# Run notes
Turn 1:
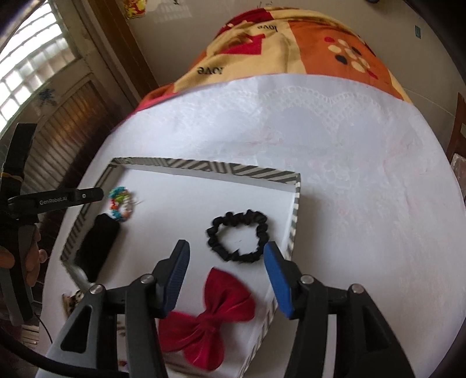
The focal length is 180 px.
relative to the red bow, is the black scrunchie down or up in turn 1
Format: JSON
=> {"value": "up"}
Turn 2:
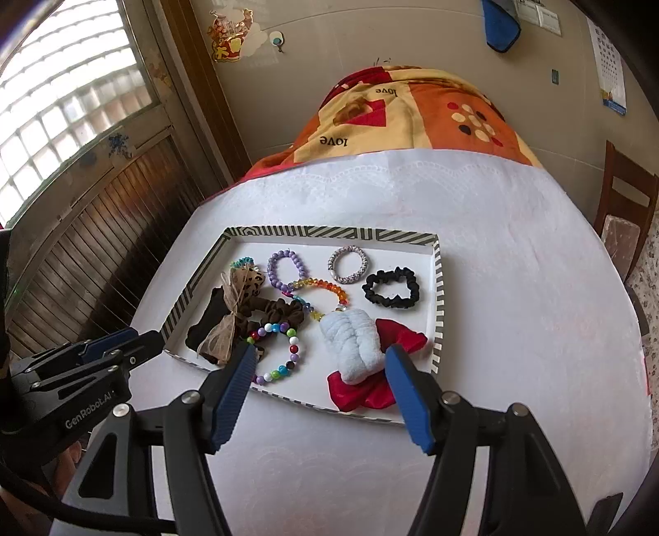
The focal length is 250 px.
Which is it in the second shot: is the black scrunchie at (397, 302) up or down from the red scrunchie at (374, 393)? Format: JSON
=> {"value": "up"}
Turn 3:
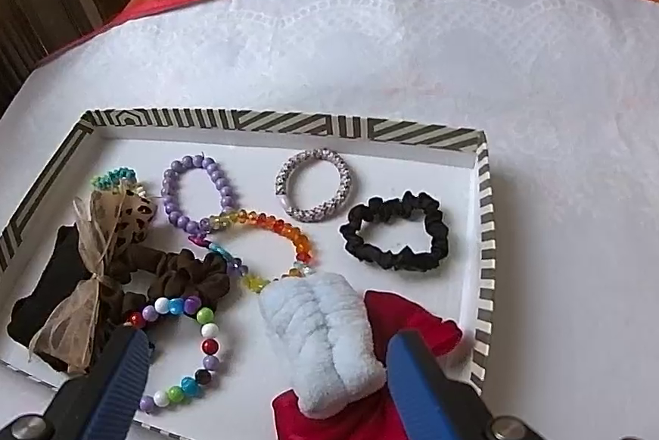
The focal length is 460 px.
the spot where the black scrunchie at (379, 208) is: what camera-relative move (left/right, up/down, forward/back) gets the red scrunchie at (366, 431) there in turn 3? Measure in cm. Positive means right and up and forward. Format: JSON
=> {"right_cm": 2.6, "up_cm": 10.5, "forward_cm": 9.4}
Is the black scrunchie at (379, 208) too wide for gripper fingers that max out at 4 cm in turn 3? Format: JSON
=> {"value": true}
